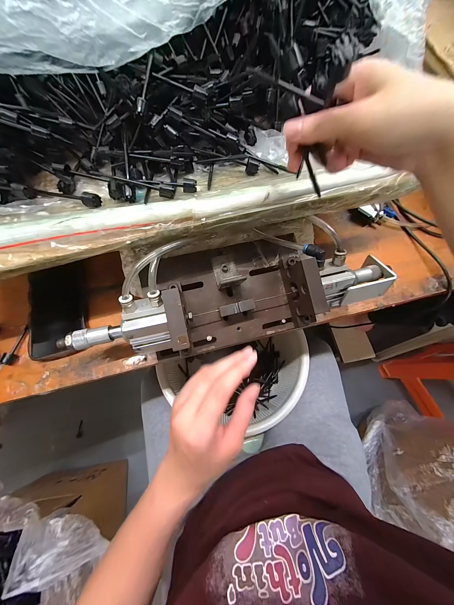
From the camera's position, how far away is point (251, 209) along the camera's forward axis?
0.252 meters

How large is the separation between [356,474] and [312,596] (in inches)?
10.09

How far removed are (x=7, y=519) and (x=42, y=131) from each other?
2.354ft

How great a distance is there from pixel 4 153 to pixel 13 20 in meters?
0.110

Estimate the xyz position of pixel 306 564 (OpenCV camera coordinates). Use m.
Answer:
(0.072, 0.236, 0.190)

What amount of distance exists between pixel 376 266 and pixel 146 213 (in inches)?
12.61

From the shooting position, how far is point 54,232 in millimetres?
218

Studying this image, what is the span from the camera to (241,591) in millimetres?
180

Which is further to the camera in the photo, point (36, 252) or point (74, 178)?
point (74, 178)

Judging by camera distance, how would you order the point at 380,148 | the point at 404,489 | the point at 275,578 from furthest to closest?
1. the point at 404,489
2. the point at 275,578
3. the point at 380,148

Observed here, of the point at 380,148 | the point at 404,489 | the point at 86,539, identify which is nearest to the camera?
the point at 380,148

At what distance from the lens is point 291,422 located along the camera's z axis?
1.442ft

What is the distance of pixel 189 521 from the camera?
319 millimetres

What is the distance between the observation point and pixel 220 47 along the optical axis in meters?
0.275

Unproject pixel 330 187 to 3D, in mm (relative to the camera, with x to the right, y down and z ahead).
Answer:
(128, -142, 260)

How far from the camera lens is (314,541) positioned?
196mm

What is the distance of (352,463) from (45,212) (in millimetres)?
593

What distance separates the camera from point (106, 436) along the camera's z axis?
0.850 meters

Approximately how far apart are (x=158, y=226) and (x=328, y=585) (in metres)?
0.360

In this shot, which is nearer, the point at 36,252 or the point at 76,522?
the point at 36,252

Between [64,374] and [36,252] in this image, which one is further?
[64,374]

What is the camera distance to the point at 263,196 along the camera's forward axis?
248 millimetres

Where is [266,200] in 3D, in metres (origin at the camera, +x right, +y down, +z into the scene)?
(0.046, -0.121, 0.250)
